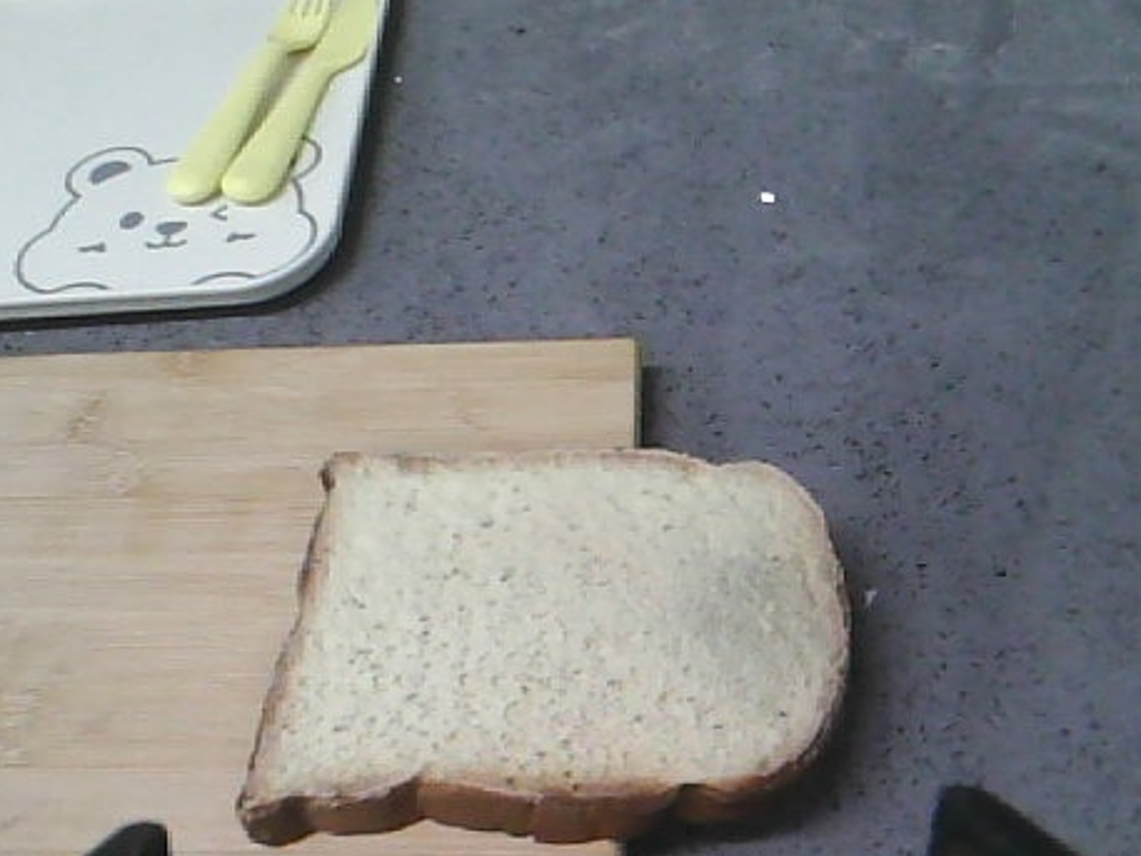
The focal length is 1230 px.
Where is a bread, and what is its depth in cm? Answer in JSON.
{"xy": [550, 642], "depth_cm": 29.8}
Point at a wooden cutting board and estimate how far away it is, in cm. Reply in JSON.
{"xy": [23, 565], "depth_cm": 35.6}
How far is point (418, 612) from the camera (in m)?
0.309
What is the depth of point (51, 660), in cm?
33.4
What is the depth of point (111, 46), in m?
0.571
